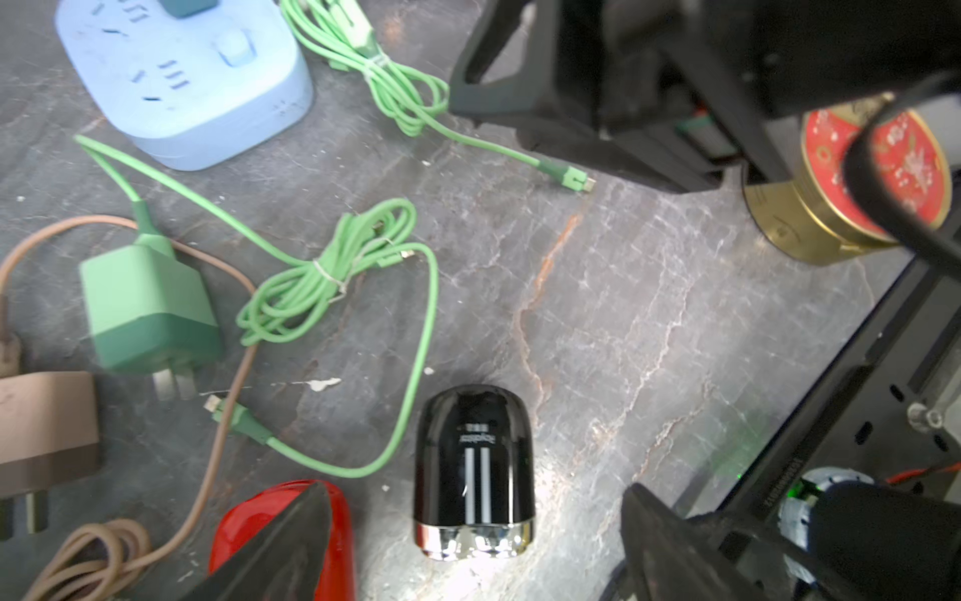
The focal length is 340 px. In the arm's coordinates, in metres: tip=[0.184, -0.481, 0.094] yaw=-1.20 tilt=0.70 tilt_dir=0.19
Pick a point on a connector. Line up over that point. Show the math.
Connector: at (568, 176)
Spot straight below the gripper: (459, 456)
Offset right in the image: about 0.070 m
Offset up in the image: about 0.146 m
Image right, in the arm's axes = (cos(yaw), sin(yaw)) = (cos(-1.20), sin(-1.20)) = (0.362, -0.932)
Image up, in the arm's axes = (-sin(yaw), cos(yaw)) = (0.932, 0.362)
Move = offset right * image right + offset up * image up = 0.070 * (0.362, -0.932) + 0.146 * (0.932, 0.362) = (0.161, -0.012) m
Target = tip + move = (0.184, -0.481) + (0.161, -0.012) = (0.345, -0.493) m
Distance to move = sqrt(0.161^2 + (-0.012)^2) = 0.161 m
Lined up before moving (within 0.02 m)? 0.161 >= 0.02, so no
